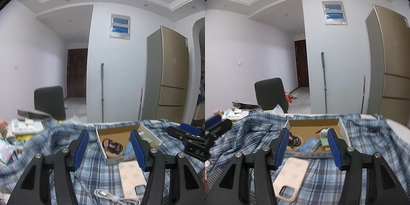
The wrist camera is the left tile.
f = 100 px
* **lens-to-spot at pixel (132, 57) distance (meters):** 1.4
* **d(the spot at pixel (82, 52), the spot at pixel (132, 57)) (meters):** 3.0
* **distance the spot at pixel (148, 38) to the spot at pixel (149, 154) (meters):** 1.7
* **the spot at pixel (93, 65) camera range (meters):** 1.4
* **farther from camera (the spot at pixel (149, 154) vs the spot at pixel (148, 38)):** spot at pixel (148, 38)
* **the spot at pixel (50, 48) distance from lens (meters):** 2.2
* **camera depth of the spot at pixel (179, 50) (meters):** 0.8
